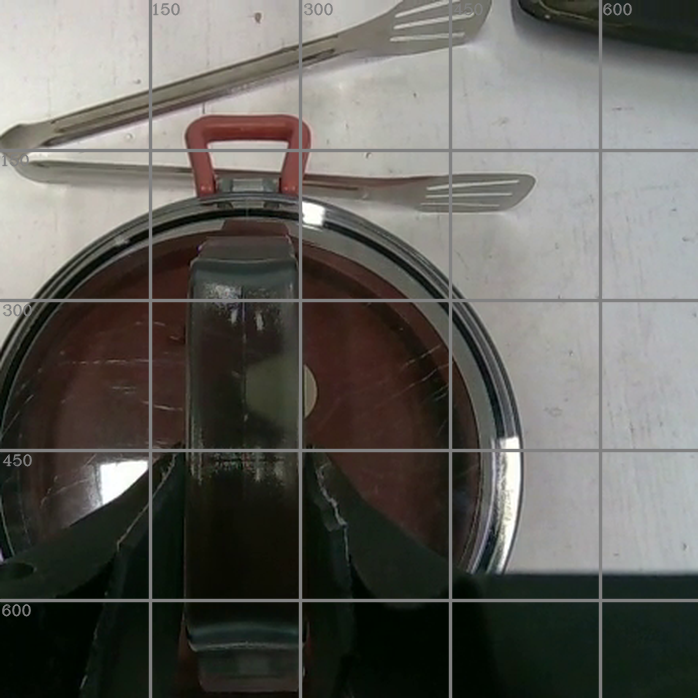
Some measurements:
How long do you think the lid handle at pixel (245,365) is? 10.2 centimeters.
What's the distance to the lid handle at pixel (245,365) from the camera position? 12.6 centimeters.
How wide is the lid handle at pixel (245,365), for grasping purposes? 2.3 centimeters.
